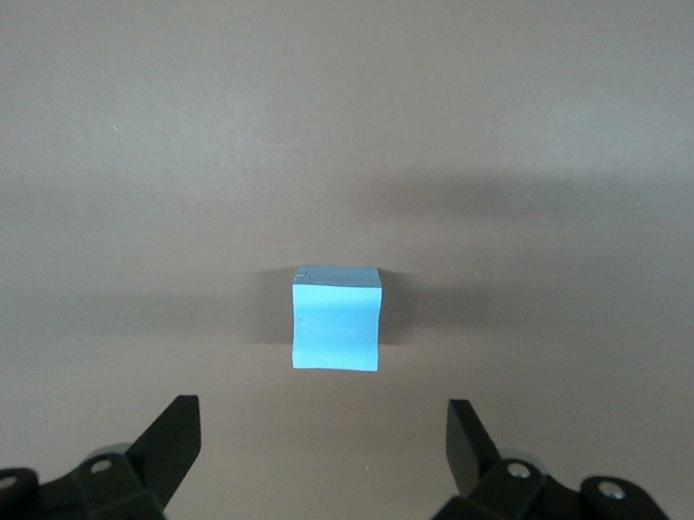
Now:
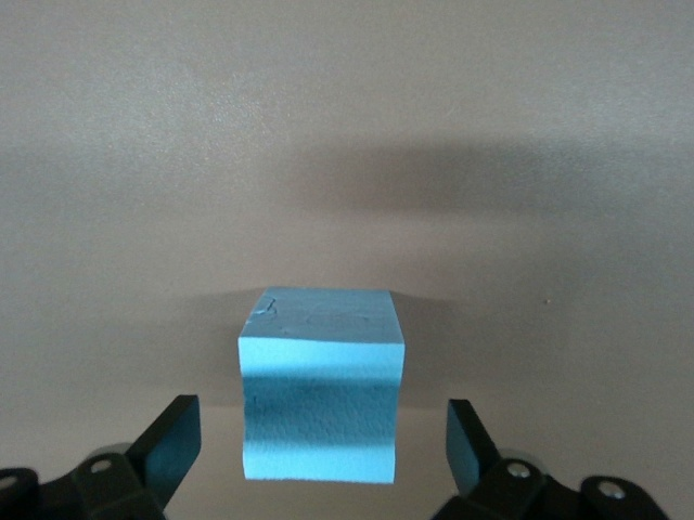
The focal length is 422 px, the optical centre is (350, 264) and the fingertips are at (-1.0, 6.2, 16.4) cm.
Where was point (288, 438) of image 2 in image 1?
[318, 342]
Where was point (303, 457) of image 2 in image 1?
[325, 355]
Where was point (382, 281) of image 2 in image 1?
[373, 261]
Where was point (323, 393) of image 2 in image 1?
[337, 315]
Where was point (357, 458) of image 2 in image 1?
[355, 356]
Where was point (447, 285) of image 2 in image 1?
[415, 264]
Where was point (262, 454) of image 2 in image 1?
[303, 353]
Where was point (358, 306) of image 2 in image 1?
[357, 274]
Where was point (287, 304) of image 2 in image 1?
[316, 273]
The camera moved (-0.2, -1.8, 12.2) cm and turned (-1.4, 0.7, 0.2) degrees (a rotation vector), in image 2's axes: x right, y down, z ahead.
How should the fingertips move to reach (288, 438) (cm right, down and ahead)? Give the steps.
In image 1: (318, 342)
Lens distortion: small
With the camera's turn undone = (318, 342) rotated by (1.4, -0.7, -0.2) degrees = (313, 332)
Shift in y = 332 - 438 = -106 px
Pixels from centre = 332 - 264 = 68 px
Depth = (focal length * move down - pixels from centre * move ahead) / shift = (422 * (-1.8) - 68 * 12.2) / (-106) = (-759.6 - 829.6) / (-106) = -1589.2 / (-106) = 15.0 cm
Right of the camera = (x - centre x) * depth / focal length = (288 - 350) * 15.0 / 422 = -2.2 cm
Down from the camera = (y - centre y) * depth / focal length = (438 - 264) * 15.0 / 422 = 6.2 cm
Offset = (right, down, depth) - fingertips = (-2.2, 6.2, 15.0) - (-1.0, 6.2, 16.4) = (-1.2, 0.0, -1.4) cm
Between the fingers? yes
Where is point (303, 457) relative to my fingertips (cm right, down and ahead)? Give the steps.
In image 1: (325, 355)
Lens distortion: small
With the camera's turn undone = (325, 355) rotated by (1.4, -0.7, -0.2) degrees = (320, 344)
Shift in y = 344 - 457 = -113 px
Pixels from centre = 344 - 264 = 80 px
Depth = (focal length * move down - pixels from centre * move ahead) / shift = (422 * (-1.8) - 80 * 12.2) / (-113) = (-759.6 - 976) / (-113) = -1735.6 / (-113) = 15.4 cm
Right of the camera = (x - centre x) * depth / focal length = (303 - 350) * 15.4 / 422 = -1.7 cm
Down from the camera = (y - centre y) * depth / focal length = (457 - 264) * 15.4 / 422 = 7.0 cm
Offset = (right, down, depth) - fingertips = (-1.7, 7.0, 15.4) - (-1.0, 6.2, 16.4) = (-0.7, 0.8, -1.0) cm
Between the fingers? yes
